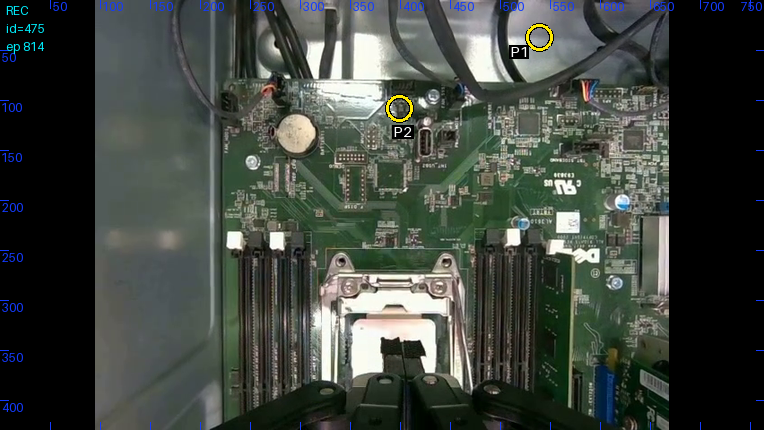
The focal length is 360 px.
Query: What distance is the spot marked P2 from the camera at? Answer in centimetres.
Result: 19.0 centimeters.
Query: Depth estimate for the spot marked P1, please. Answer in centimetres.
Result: 20.4 centimeters.
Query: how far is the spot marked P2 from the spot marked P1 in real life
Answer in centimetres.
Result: 9.6 centimeters.
